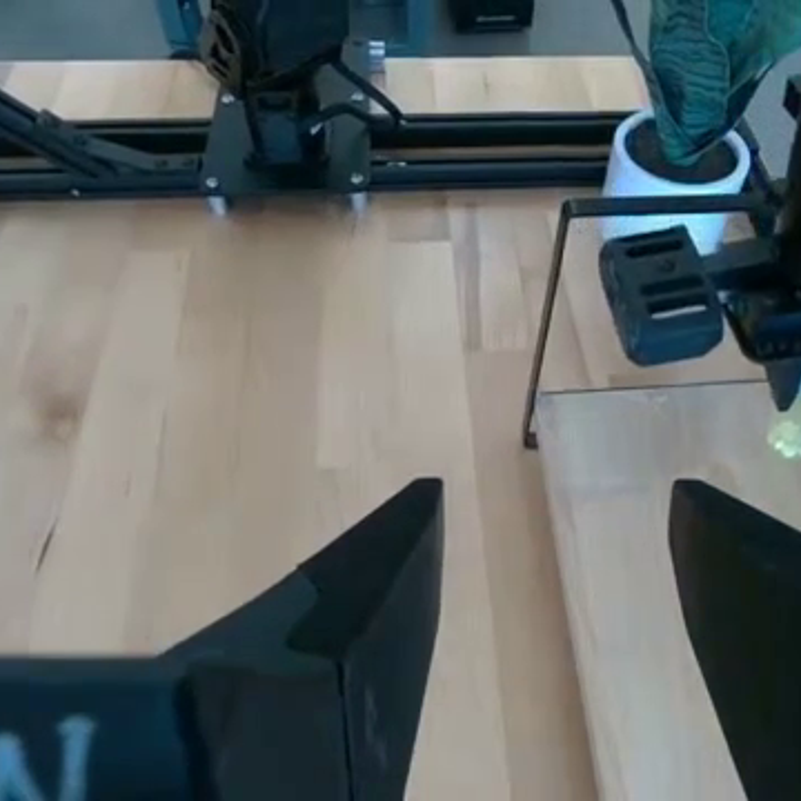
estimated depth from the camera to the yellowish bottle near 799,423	0.35 m
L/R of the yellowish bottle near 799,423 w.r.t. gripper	right
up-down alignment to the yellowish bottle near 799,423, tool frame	0.08 m down
